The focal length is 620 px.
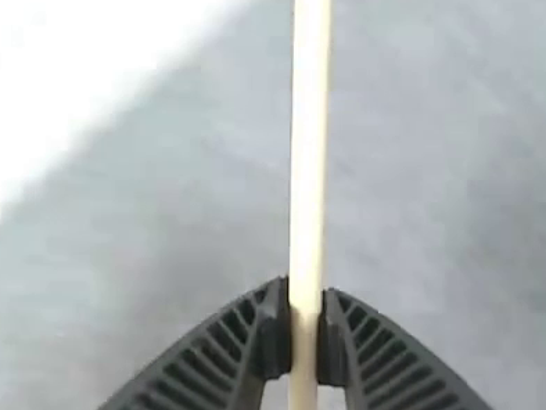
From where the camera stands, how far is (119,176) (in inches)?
14.89

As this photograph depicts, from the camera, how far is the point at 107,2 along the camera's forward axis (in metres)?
0.393

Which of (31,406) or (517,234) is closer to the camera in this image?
(517,234)

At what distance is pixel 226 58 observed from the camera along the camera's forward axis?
0.370m

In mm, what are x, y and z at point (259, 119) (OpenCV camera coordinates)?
(-7, -46, 336)

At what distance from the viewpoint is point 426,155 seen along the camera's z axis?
10.80 inches

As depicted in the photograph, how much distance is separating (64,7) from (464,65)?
0.239 m

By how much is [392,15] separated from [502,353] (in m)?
0.178

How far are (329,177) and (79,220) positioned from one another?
0.535 ft

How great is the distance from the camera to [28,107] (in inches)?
16.41

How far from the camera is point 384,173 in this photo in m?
0.282

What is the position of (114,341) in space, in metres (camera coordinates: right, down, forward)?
(-0.079, 0.069, 0.329)

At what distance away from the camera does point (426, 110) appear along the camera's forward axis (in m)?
0.283

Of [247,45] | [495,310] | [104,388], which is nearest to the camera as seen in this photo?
[495,310]

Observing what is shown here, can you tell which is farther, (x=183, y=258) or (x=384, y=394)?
(x=183, y=258)

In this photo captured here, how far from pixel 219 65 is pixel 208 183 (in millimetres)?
77

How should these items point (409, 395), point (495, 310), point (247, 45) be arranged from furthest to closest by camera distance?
1. point (247, 45)
2. point (495, 310)
3. point (409, 395)

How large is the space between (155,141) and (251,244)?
0.103 metres

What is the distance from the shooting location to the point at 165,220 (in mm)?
344

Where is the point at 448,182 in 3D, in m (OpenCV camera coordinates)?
(0.076, -0.010, 0.264)

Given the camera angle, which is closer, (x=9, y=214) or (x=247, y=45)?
(x=247, y=45)

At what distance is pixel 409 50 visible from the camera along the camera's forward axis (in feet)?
0.987

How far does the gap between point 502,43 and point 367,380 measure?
0.727ft
